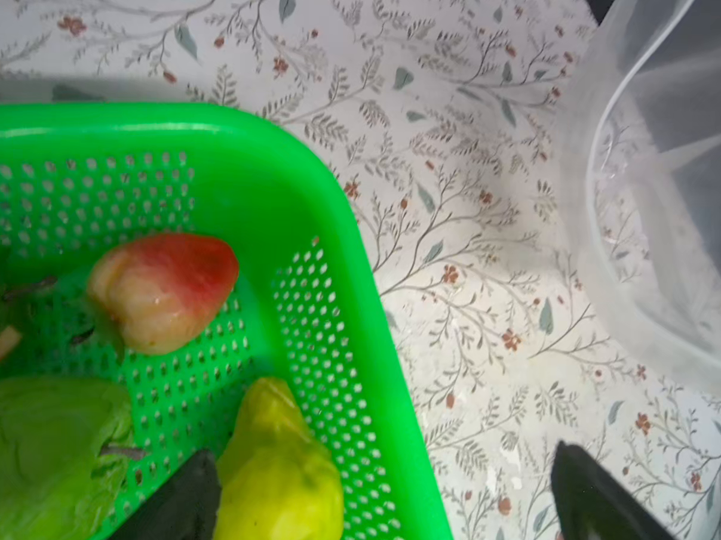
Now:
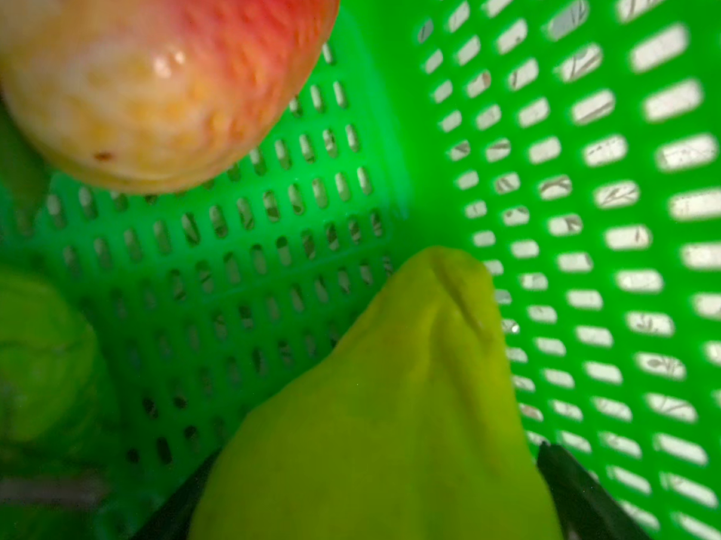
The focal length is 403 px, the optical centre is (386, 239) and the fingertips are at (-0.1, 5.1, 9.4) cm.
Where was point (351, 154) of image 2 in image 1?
[240, 331]
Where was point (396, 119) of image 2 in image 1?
[261, 316]
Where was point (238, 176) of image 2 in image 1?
[188, 343]
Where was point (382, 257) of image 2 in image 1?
[251, 379]
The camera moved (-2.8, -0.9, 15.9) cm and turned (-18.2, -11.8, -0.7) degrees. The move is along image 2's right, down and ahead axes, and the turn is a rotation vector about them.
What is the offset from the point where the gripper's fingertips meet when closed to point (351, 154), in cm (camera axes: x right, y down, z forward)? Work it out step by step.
In image 1: (240, 331)
Lens distortion: small, but non-square pixels can throw off triangulation
Estimated depth: about 11.3 cm
Right of the camera: about -1.0 cm
Down from the camera: about -2.2 cm
From the fingertips = (right, down, depth) - fingertips = (-1.0, -2.2, 11.3) - (-0.1, 5.1, 9.4) = (-0.9, -7.3, 1.9) cm
Between the fingers? no
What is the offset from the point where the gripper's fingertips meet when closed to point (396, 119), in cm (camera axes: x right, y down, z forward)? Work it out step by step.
In image 1: (261, 316)
Lens distortion: small, but non-square pixels can throw off triangulation
Estimated depth: about 11.3 cm
Right of the camera: about 0.3 cm
Down from the camera: about -3.2 cm
From the fingertips = (right, down, depth) - fingertips = (0.3, -3.2, 11.3) - (-0.1, 5.1, 9.4) = (0.4, -8.3, 1.9) cm
Between the fingers? no
